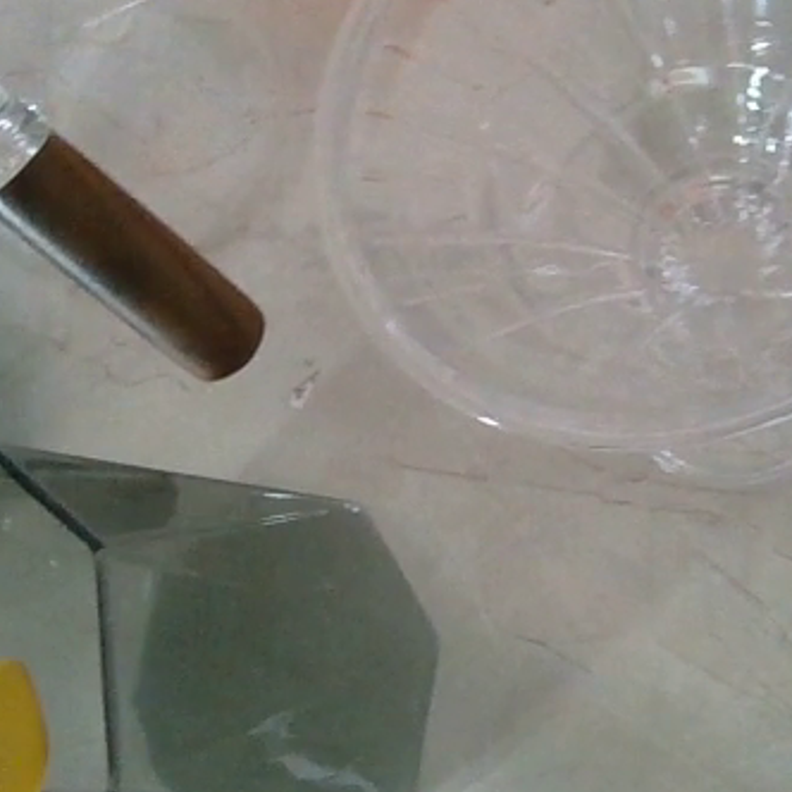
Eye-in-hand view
measured depth of the brown wooden handle near x=63, y=206: 179 mm
the brown wooden handle near x=63, y=206 left or right of hand: Left
fingers-to-brown wooden handle near x=63, y=206 vertical offset, tool frame: Up: 19 mm
